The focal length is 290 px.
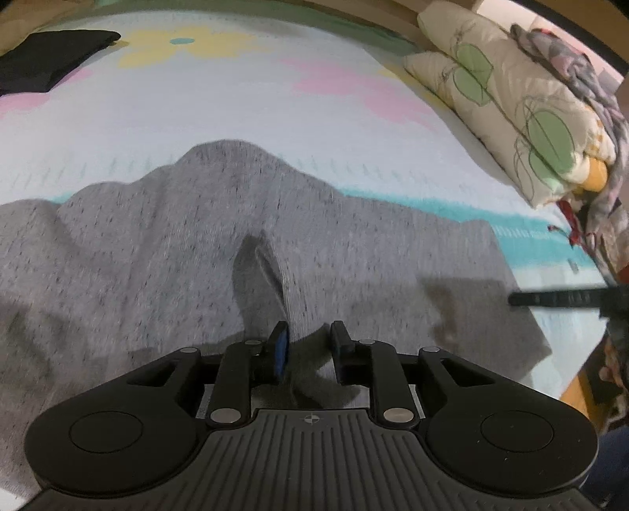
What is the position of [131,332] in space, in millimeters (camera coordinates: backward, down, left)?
(-125, 34, 92)

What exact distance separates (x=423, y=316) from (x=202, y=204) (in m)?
0.16

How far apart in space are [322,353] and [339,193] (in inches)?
5.03

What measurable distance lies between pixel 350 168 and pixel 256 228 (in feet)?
0.50

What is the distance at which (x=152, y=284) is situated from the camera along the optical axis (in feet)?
0.46

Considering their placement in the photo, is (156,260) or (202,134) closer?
(156,260)

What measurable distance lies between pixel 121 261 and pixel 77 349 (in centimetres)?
5.7

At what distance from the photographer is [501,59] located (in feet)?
1.29

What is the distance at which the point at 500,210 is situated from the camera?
0.38 meters

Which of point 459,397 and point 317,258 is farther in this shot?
point 317,258

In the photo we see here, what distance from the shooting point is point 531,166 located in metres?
0.42

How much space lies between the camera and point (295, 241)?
18.4cm

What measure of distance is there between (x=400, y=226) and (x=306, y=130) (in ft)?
0.53

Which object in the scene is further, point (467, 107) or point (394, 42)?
point (394, 42)

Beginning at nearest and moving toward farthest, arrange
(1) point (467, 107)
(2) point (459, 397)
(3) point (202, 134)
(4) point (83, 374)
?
(2) point (459, 397)
(4) point (83, 374)
(3) point (202, 134)
(1) point (467, 107)

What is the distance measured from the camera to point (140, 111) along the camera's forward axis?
9.51 inches

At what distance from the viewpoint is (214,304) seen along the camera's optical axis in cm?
14.8

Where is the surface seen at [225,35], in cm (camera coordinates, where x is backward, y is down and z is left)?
(-43.6, -46.1, 18.1)

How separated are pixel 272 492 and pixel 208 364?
0.06 meters

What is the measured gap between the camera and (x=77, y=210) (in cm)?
14.3

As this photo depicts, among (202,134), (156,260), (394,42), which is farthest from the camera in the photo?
(394,42)

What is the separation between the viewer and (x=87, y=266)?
0.13 metres

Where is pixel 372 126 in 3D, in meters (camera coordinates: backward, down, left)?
(-0.367, -0.190, -0.080)
